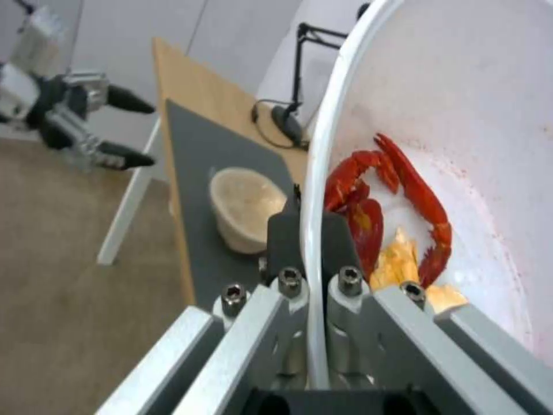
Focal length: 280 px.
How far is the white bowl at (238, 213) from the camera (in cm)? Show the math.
Physical span ~ 15.2 cm
Endpoints: (226, 243), (256, 172)
Apparent span = sqrt((256 - 226)**2 + (243 - 172)**2) = 77 px
Distance = focal length * physical span / apparent span = 280 * 15.2 / 77 = 55.3 cm
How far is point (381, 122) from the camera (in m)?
0.189
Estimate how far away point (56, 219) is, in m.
1.127
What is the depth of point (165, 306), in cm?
121.2
